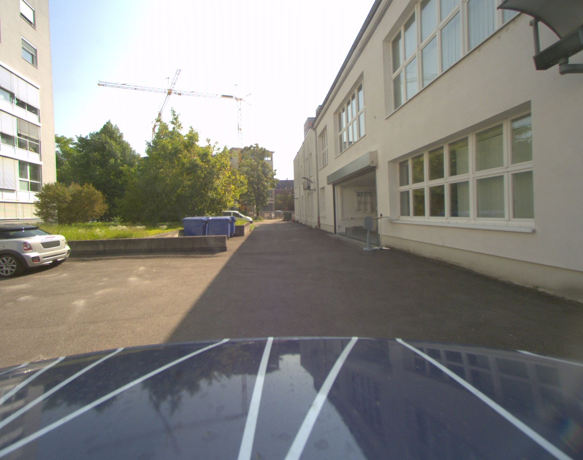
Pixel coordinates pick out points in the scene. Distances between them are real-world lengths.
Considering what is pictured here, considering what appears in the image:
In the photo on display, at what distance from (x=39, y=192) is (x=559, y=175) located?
27817 millimetres

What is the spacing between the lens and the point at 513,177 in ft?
16.3

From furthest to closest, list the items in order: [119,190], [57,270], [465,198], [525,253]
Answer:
1. [119,190]
2. [57,270]
3. [465,198]
4. [525,253]

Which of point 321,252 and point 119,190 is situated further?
point 119,190

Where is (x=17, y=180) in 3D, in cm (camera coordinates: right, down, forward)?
(-1943, -348, 1581)

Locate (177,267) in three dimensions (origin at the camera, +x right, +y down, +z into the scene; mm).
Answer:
(-3614, 1158, 7649)

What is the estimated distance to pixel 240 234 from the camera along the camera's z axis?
52.8ft

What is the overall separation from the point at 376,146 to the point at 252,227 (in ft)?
58.0

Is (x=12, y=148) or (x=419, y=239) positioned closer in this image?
(x=419, y=239)

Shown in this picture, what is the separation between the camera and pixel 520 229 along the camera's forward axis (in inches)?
194

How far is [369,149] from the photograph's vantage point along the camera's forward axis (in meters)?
10.3

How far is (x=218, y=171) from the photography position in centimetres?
1770

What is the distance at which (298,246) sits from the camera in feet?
38.5

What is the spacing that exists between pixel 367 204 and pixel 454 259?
1036 cm

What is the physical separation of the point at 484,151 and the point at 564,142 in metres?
2.18

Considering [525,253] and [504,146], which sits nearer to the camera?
[525,253]

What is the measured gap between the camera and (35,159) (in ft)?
57.3

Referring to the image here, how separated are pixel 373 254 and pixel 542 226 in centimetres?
471

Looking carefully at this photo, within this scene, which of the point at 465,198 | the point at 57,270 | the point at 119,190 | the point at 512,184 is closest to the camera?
the point at 512,184

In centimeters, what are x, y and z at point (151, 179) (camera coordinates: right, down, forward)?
(-986, -354, 1646)

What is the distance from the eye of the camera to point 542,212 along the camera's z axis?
4.23 m

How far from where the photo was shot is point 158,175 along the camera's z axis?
16683mm

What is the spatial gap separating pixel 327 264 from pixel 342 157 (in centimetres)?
820
